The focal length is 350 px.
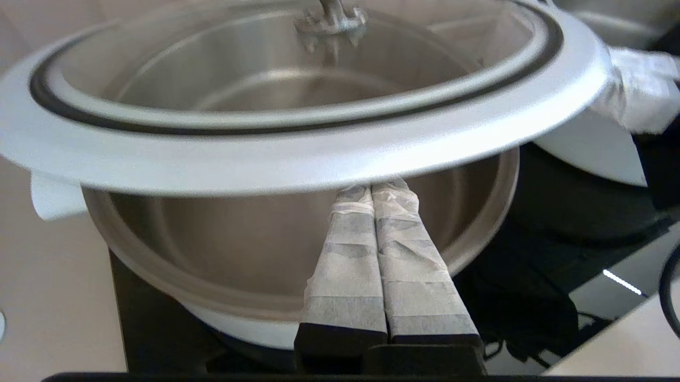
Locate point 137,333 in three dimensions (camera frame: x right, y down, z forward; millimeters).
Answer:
(-164, 110, 275)

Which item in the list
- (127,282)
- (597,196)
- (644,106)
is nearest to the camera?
(644,106)

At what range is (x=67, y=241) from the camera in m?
0.314

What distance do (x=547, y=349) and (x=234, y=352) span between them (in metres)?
0.257

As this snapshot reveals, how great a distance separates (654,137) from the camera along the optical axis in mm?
182

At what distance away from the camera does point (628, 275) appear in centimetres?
32.8

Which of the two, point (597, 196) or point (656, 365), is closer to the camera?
point (656, 365)

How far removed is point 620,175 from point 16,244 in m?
0.601

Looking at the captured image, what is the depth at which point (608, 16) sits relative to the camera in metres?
0.668

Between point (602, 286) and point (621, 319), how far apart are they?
30 mm

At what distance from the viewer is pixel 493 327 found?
0.968 ft

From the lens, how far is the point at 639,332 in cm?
29.8

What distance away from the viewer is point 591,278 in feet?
1.066

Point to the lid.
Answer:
(297,159)

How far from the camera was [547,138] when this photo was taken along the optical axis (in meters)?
0.387

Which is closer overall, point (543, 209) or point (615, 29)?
point (543, 209)

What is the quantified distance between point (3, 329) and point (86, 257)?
72 mm

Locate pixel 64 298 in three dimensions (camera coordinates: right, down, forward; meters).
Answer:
(-0.232, 0.086, 0.285)
